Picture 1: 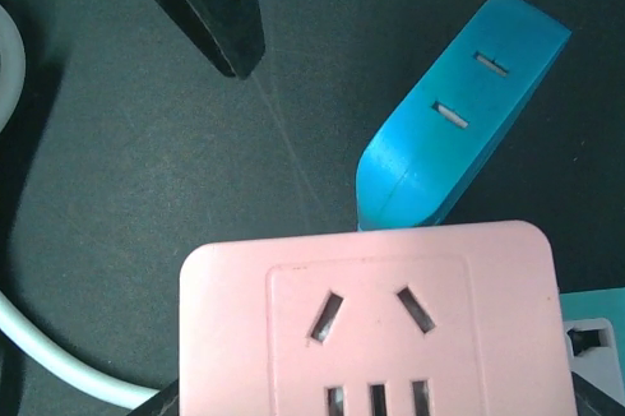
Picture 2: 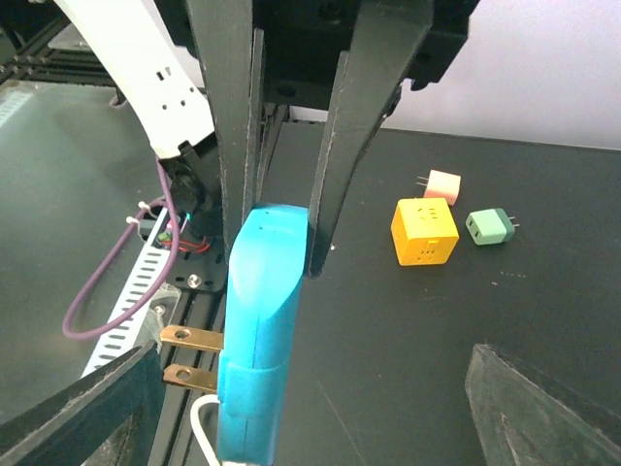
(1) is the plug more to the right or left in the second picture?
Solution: right
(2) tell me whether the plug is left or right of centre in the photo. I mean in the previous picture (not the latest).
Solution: right
